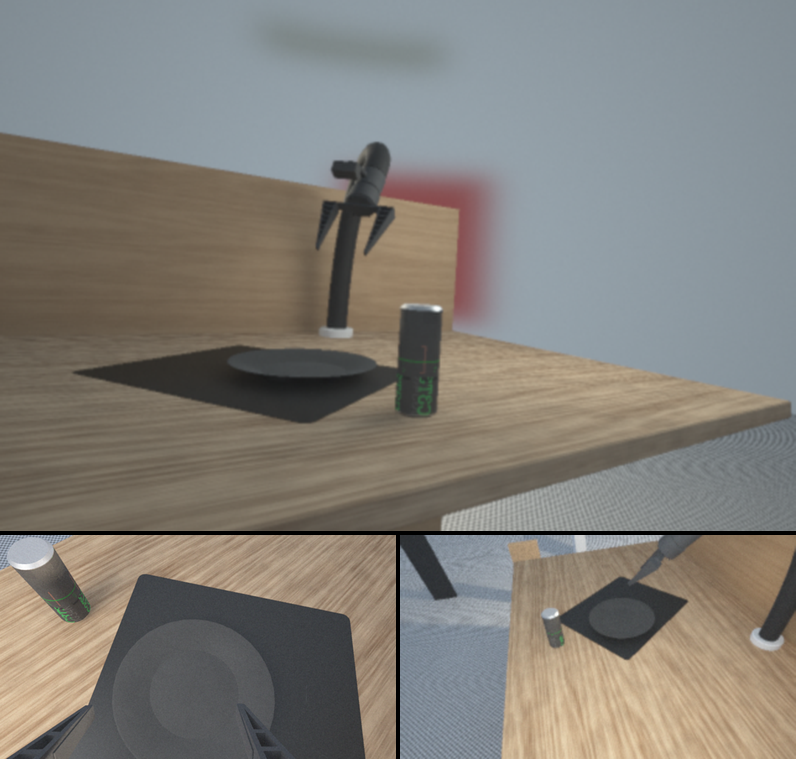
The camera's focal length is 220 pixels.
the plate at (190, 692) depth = 34.3 cm.
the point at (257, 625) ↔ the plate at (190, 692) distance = 17.5 cm.
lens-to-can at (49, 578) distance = 28.5 cm.
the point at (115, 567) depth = 43.7 cm.
